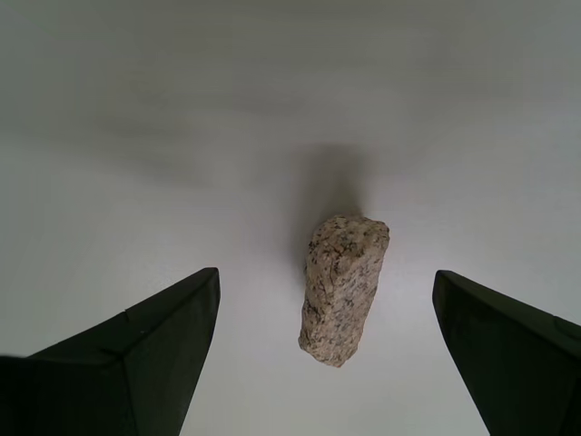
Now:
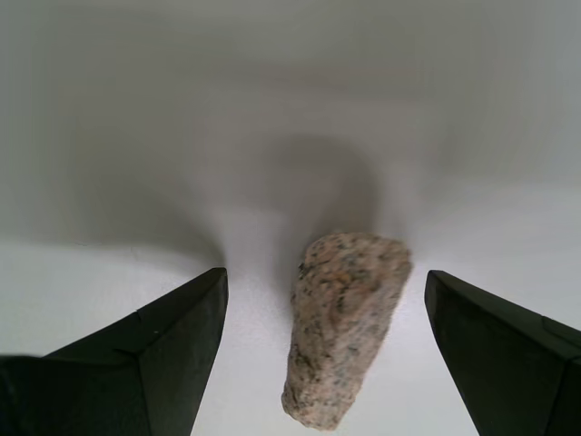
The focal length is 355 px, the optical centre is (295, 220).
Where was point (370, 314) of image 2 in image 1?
[359, 275]
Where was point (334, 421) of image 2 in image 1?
[339, 359]
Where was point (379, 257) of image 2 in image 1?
[364, 233]
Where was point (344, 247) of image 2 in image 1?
[339, 227]
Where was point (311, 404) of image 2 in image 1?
[319, 340]
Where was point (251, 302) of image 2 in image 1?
[272, 273]
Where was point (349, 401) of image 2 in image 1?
[351, 345]
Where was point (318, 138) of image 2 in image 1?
[319, 144]
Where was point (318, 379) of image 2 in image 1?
[323, 321]
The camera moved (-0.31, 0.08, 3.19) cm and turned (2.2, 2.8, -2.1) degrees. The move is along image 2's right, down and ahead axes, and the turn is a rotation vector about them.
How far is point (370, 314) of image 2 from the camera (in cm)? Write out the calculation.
Match in image 1: (359, 275)
Lens distortion: small
Without the rotation = (359, 275) rotated by (-2.2, -2.8, 2.1) degrees = (339, 291)
Disparity in x = 339 - 370 = -31 px
Pixels from centre = 339 - 295 = 44 px
Depth = (focal length * move right - pixels from centre * move ahead) / disparity = (355 * (-0.31) - 44 * 3.19) / (-31) = (-110.05 - 140.36) / (-31) = -250.41 / (-31) = 8.1 cm
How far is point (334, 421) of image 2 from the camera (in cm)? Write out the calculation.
Match in image 1: (339, 359)
Lens distortion: small
Without the rotation = (339, 359) rotated by (-2.2, -2.8, 2.1) degrees = (317, 376)
Disparity in y = 376 - 421 = -45 px
Pixels from centre = 376 - 220 = 156 px
Depth = (focal length * move down - pixels from centre * move ahead) / disparity = (355 * 0.08 - 156 * 3.19) / (-45) = (28.4 - 497.64) / (-45) = -469.24 / (-45) = 10.4 cm
